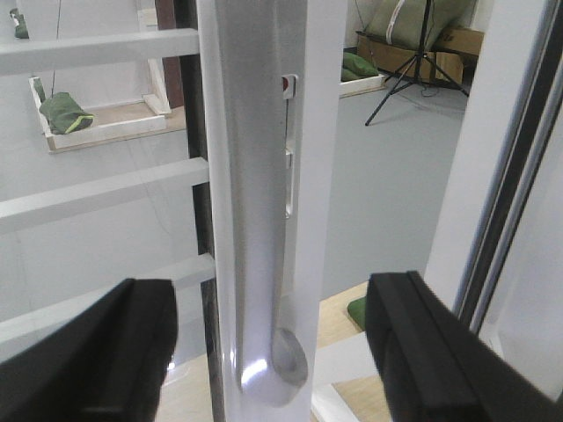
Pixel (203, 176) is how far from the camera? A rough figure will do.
23 cm.
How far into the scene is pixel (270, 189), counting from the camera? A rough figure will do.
26 cm.
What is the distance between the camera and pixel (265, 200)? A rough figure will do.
26 cm.
